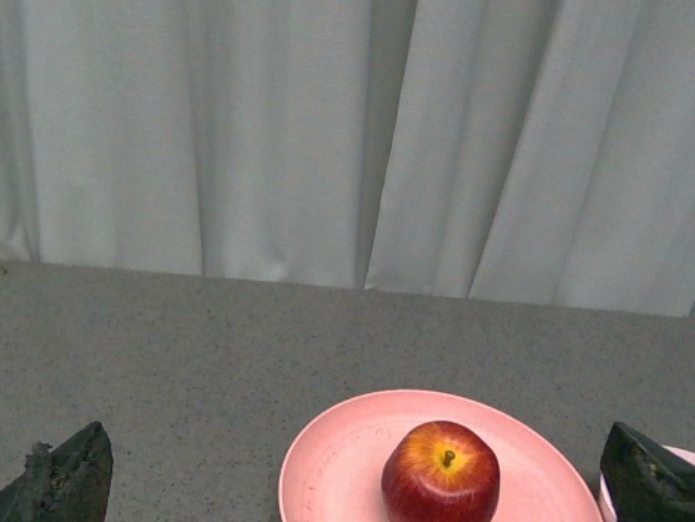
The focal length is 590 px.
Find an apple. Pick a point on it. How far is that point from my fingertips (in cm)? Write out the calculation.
Where the fingertips would meet: pixel (356, 441), depth ≈ 10.2 cm
Apple: pixel (442, 472), depth ≈ 38.1 cm
Ahead = object depth − fingertip depth = 38.1 − 10.2 = 27.9 cm
Right of the fingertips ≈ 8.5 cm
Down from the fingertips ≈ 7.1 cm
Total distance = √(ahead² + right² + down²) = √(27.9² + 8.5² + 7.1²) = 30.0 cm
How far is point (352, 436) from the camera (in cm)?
48.9
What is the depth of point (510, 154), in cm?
62.3
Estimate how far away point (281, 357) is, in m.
0.60
